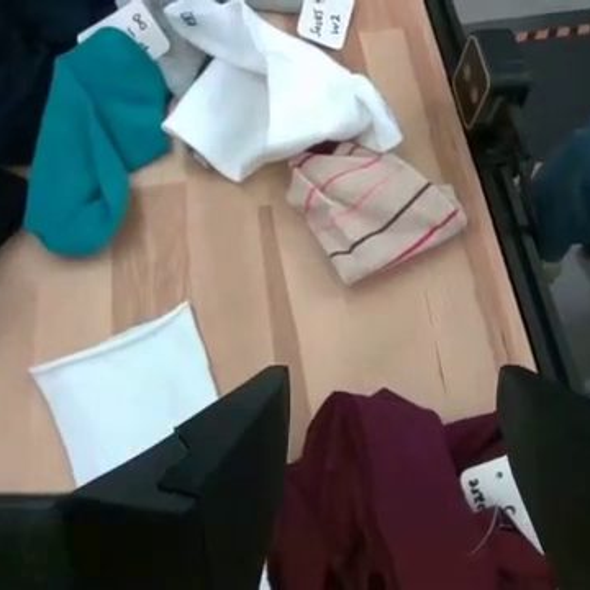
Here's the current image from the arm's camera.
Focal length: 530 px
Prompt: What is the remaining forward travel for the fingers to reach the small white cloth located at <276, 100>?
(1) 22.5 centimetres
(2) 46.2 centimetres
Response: (1)

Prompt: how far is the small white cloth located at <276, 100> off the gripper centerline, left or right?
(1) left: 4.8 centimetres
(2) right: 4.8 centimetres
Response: (1)

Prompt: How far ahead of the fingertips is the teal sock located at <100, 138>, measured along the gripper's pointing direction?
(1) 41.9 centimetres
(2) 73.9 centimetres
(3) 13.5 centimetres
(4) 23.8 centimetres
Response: (4)

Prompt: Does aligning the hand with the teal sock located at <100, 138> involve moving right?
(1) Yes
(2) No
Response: (2)

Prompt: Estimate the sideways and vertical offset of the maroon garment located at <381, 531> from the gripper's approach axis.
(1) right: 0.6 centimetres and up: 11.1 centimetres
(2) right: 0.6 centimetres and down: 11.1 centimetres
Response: (2)

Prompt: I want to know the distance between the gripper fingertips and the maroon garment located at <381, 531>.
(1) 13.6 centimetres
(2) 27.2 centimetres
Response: (1)

